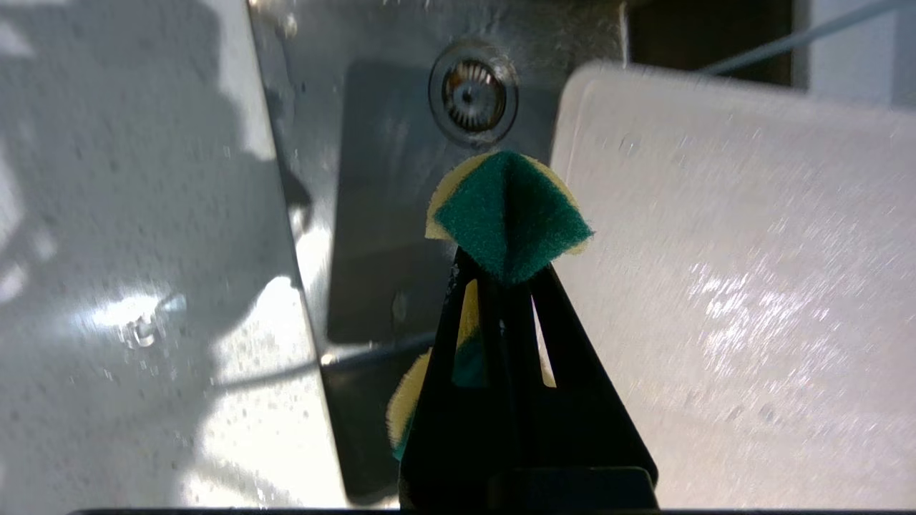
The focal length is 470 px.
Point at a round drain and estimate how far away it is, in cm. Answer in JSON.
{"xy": [472, 77], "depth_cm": 55.2}
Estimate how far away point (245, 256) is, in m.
0.256
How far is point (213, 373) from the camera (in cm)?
25.2
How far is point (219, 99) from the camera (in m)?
0.244
